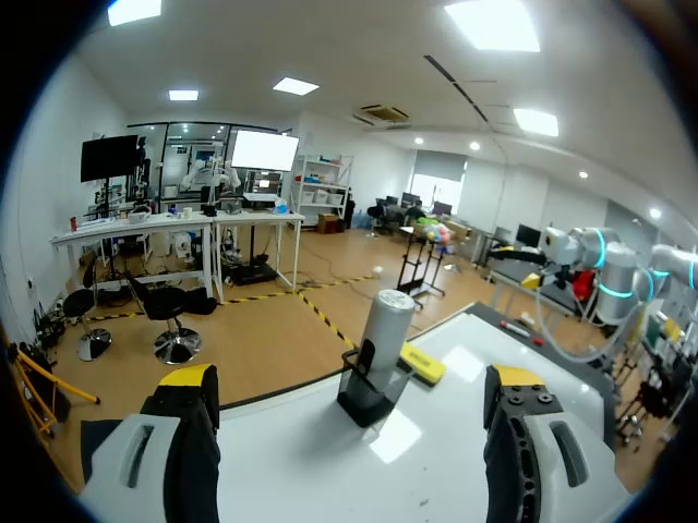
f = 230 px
depth to point <417, 207>: 4.63 m
point <409, 313> distance to camera: 0.24 m
distance camera to point <336, 117>: 4.25 m
camera depth of point <236, 379>: 1.10 m
